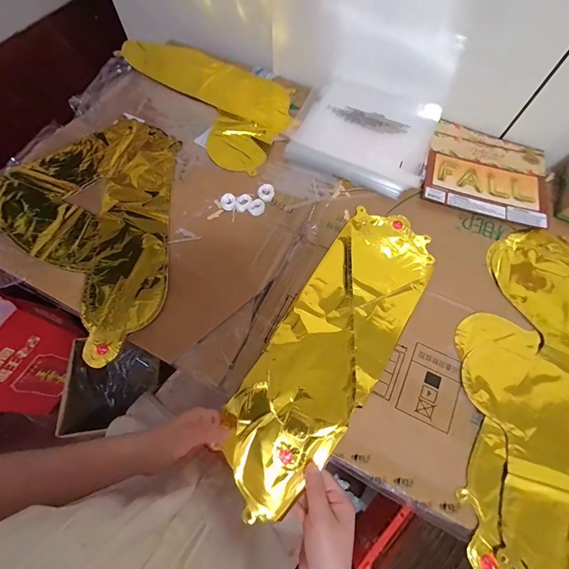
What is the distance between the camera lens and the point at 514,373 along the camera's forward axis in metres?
0.377

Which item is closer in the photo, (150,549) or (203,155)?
(150,549)

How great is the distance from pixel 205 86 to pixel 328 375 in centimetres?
62.9

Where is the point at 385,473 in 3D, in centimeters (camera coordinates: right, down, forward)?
(11.4, 21.4, 34.3)

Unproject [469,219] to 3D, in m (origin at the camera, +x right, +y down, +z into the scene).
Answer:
(0.294, -0.103, 0.480)

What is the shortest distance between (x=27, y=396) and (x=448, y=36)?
1435 millimetres

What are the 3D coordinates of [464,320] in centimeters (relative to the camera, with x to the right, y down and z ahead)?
(24.4, 4.9, 41.0)

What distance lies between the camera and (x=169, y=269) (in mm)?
432

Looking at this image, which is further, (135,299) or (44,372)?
(44,372)

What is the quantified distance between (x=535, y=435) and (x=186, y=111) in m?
0.733

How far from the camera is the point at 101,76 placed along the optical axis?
602mm

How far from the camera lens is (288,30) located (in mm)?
569

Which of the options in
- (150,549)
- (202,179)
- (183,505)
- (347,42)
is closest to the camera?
(150,549)

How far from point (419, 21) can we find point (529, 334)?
0.519 meters

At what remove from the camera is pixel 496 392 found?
1.206 ft

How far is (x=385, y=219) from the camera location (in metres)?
0.472

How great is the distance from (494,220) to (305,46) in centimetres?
46.9

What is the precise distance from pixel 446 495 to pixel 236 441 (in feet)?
0.787

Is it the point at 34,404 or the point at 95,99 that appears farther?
the point at 34,404

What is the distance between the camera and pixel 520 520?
322 mm

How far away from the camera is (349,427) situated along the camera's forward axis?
0.359 metres

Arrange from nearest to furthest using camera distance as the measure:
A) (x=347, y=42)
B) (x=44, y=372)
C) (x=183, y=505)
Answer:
(x=183, y=505) → (x=347, y=42) → (x=44, y=372)

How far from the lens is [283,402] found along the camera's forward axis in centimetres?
36.3
